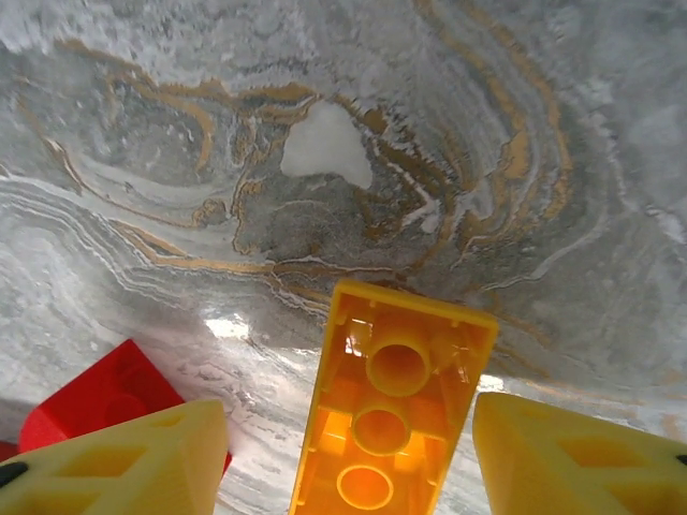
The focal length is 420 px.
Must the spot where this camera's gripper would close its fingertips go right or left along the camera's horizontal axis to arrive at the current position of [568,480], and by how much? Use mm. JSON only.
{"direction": "right", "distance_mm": 30}

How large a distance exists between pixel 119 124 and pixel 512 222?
9.6cm

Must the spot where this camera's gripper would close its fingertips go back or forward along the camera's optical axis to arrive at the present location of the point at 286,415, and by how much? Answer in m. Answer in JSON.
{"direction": "forward", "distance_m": 0.025}

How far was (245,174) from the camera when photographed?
3.93 inches

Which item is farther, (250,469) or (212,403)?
(250,469)

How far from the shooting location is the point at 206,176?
0.101 meters

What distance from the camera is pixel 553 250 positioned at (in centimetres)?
9.4

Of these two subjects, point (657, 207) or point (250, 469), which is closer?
point (657, 207)

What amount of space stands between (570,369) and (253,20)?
0.358ft

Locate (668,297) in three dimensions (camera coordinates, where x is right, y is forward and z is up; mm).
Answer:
(73, 94, -9)

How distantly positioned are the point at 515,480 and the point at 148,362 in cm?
9.8

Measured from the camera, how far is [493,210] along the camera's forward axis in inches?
3.69

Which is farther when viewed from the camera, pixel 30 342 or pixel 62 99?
pixel 30 342

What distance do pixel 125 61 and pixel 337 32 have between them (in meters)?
0.050

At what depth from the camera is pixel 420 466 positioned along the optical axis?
0.303ft

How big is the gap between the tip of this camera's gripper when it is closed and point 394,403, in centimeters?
1.2

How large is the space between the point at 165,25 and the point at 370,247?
0.223ft

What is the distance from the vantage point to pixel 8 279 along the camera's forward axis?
11.9 centimetres

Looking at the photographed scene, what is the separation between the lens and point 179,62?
0.094 meters

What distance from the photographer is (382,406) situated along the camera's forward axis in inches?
3.47

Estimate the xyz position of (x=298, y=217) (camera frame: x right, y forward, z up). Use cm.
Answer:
(-1.1, 10.1, 1.0)

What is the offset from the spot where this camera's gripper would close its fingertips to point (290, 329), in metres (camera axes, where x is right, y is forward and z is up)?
(-0.015, 0.017, 0.017)

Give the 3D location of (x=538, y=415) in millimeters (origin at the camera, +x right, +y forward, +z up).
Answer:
(36, 77, -29)

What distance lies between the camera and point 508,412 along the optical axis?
0.079 m

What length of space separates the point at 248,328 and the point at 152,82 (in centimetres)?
6.5
